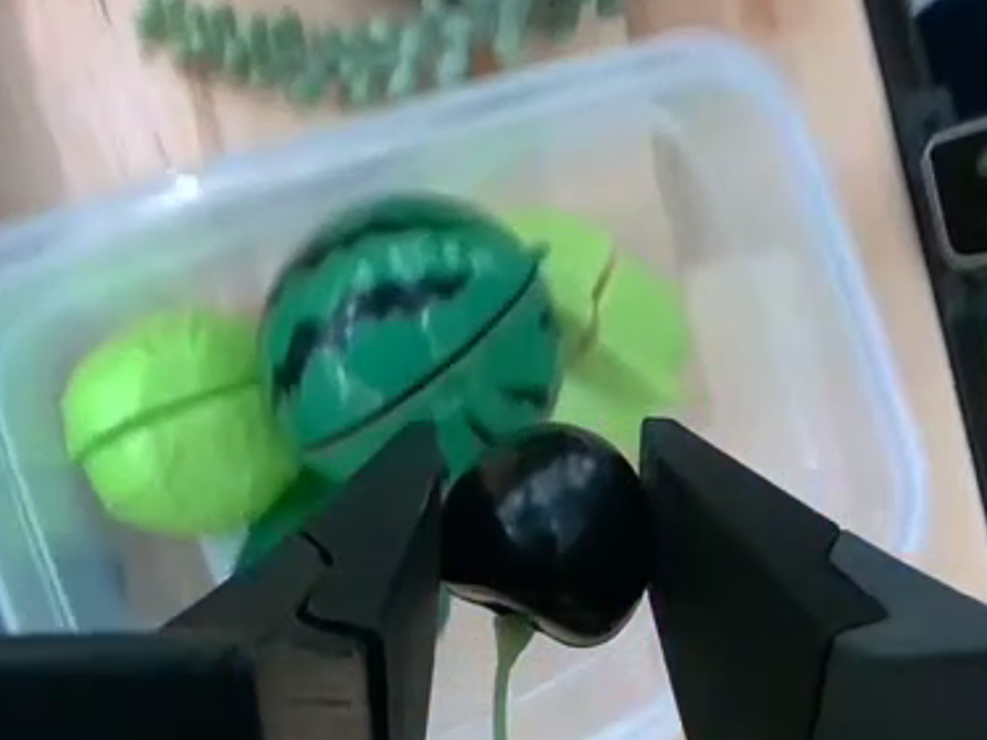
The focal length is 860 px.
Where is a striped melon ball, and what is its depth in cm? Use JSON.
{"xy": [409, 327], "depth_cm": 15.1}
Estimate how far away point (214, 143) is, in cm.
22.5
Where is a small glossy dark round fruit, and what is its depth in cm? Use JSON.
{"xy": [543, 509], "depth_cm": 9.1}
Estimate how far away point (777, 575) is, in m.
0.067
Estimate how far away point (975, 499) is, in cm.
29.2
